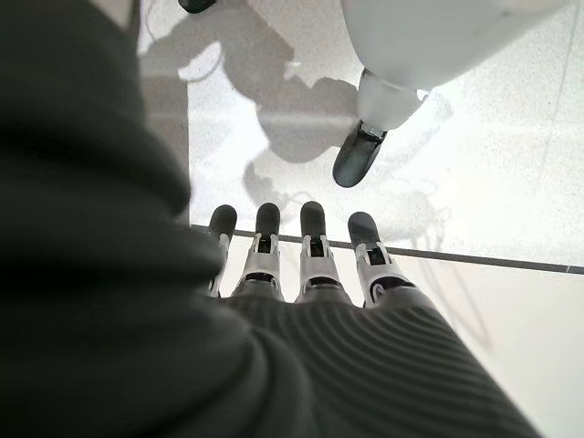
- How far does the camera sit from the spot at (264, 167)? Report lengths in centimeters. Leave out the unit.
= 58.5
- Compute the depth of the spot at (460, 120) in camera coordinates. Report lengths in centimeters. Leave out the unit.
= 51.3
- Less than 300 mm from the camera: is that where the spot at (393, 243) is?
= no
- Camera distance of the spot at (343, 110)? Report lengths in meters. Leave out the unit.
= 0.544
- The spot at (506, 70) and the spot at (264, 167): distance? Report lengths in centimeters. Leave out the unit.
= 44.3
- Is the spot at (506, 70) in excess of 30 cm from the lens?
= yes
